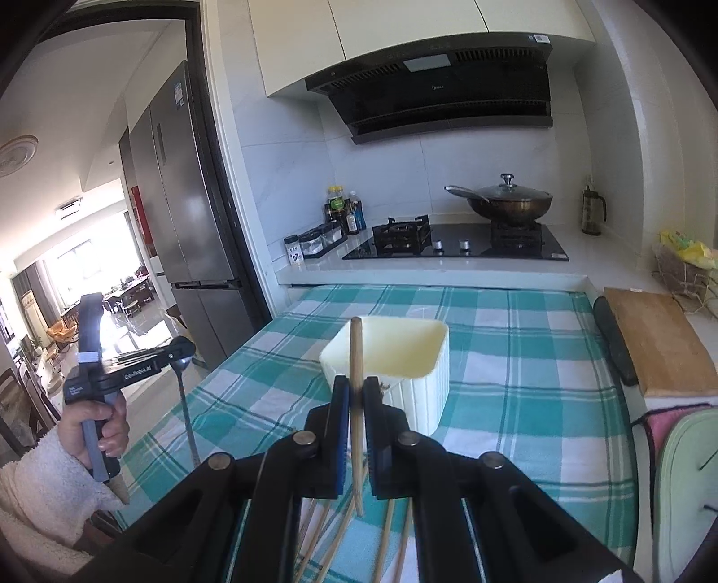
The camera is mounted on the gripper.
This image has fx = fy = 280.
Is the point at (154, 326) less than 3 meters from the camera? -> no
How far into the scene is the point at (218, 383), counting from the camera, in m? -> Looks like 0.571 meters.
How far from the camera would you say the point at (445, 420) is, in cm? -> Depth: 37.5 centimeters.
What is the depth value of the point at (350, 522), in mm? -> Maybe 265 millimeters.
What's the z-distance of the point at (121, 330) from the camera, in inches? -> Approximately 151.5 inches.
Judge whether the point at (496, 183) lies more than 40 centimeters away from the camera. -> yes
